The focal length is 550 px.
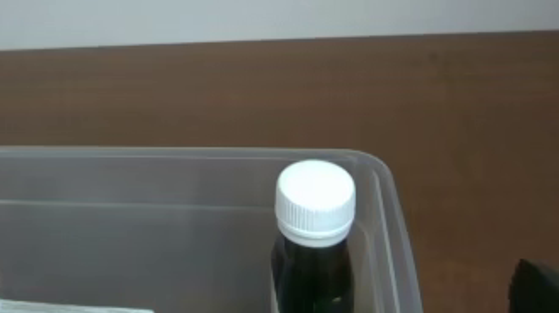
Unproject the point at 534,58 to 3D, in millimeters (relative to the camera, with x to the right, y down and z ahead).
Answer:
(240, -95, 554)

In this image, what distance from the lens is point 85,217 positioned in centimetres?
29.4

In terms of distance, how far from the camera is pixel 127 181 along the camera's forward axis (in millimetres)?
279

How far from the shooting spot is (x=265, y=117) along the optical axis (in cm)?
48.6

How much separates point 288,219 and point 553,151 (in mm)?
293

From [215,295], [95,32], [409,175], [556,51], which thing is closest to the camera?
[215,295]

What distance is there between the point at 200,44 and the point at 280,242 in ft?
1.438

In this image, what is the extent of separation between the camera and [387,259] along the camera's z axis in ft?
0.704

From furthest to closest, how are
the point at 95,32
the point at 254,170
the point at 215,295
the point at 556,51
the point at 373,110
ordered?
1. the point at 95,32
2. the point at 556,51
3. the point at 373,110
4. the point at 215,295
5. the point at 254,170

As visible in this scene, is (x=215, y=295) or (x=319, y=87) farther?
(x=319, y=87)

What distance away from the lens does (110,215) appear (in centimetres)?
29.2

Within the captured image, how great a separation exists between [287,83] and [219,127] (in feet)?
0.314

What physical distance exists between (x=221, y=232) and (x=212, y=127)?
7.79 inches

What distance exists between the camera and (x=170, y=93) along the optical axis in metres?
0.530

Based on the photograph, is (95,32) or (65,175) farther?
(95,32)

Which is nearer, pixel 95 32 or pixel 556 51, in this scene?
pixel 556 51

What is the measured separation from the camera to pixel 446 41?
23.48 inches

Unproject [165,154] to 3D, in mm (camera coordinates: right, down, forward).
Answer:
(-57, -1, 269)

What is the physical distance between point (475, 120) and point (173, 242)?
0.282m

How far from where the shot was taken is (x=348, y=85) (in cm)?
52.6

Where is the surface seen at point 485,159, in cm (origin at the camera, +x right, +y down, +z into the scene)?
(14.6, 0.1, 42.3)

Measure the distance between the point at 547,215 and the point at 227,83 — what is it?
0.295 metres

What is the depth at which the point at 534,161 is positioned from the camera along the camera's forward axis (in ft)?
1.379
